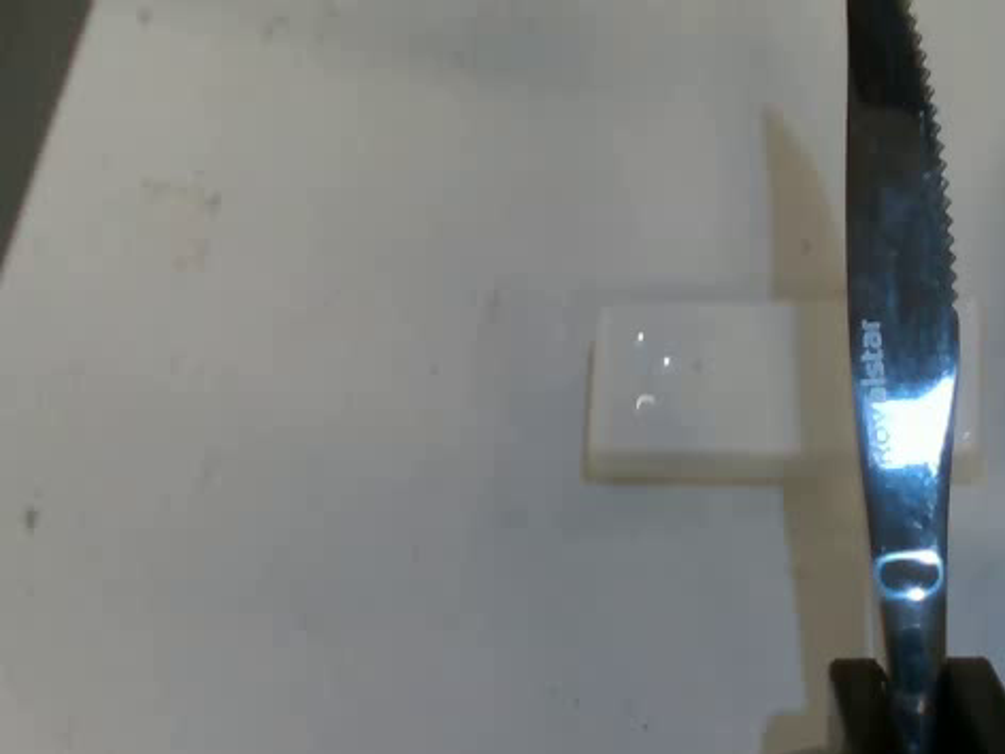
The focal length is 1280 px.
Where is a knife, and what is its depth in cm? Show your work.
Position in the image: (899, 320)
Edges: (855, 392), (955, 386)
Span in the image = sqrt((955 - 855)^2 + (392 - 386)^2) = 100 px
True span ≈ 1.3 cm
Distance from the camera = focal length * true span / span in the image = 1280 * 1.3 / 100 = 16.6 cm
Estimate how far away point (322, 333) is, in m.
0.27
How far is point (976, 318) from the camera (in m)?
0.25
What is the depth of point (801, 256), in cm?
26.5
